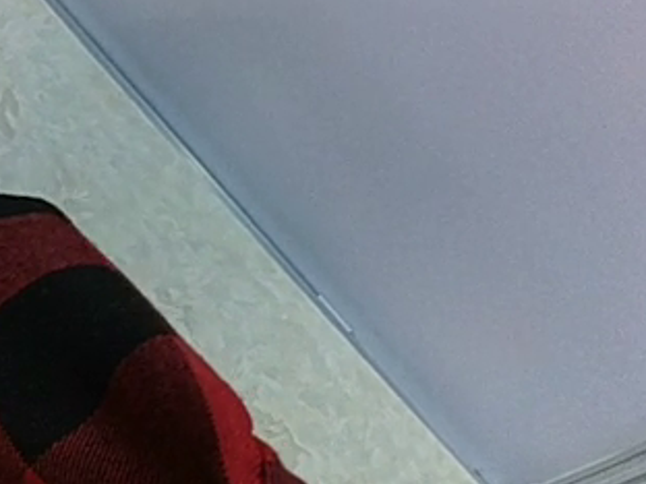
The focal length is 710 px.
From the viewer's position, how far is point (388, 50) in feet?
1.66

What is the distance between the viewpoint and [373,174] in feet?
1.83

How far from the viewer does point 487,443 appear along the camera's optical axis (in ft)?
2.08

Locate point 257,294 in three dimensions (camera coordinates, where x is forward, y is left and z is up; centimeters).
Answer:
(56.1, 5.2, -4.2)

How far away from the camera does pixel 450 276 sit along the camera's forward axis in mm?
572

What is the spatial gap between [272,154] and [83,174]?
16.0cm

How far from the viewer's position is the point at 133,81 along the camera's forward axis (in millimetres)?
609

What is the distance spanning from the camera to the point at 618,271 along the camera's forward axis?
1.682 feet

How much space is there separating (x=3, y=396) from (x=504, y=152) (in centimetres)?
44.3

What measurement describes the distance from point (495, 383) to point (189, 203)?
30.5 centimetres

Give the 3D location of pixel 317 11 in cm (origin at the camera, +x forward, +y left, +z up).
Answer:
(51.2, 0.2, 17.2)

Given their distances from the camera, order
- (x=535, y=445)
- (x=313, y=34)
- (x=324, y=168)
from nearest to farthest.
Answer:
(x=313, y=34)
(x=324, y=168)
(x=535, y=445)

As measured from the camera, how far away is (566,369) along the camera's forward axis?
1.861ft

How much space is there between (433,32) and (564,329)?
25.8 cm

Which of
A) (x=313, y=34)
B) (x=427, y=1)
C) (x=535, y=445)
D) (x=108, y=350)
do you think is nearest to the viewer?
(x=108, y=350)

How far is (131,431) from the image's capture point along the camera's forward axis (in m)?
0.11

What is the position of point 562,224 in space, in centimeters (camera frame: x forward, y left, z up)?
(51.4, -18.0, 1.0)

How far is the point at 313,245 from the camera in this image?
60.9 centimetres

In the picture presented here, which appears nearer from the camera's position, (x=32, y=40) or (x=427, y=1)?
(x=427, y=1)

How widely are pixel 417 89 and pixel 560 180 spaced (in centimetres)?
12.5

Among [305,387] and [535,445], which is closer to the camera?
[305,387]

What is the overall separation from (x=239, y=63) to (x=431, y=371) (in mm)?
315

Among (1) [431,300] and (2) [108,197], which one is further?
(1) [431,300]
